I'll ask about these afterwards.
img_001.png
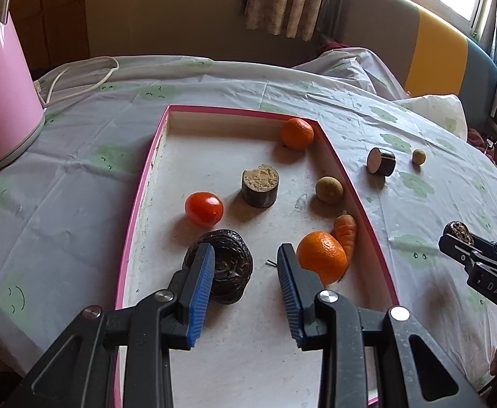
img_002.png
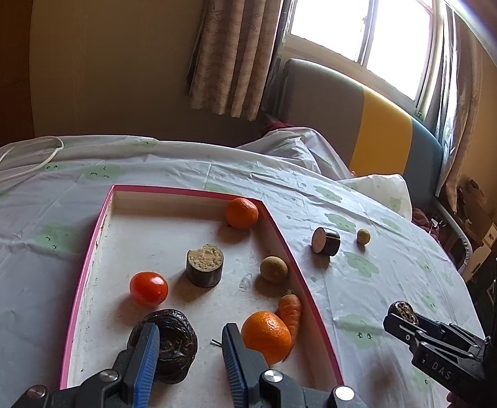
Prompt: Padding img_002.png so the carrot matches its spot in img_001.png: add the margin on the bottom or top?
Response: bottom

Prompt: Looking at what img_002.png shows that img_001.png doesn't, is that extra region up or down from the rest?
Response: up

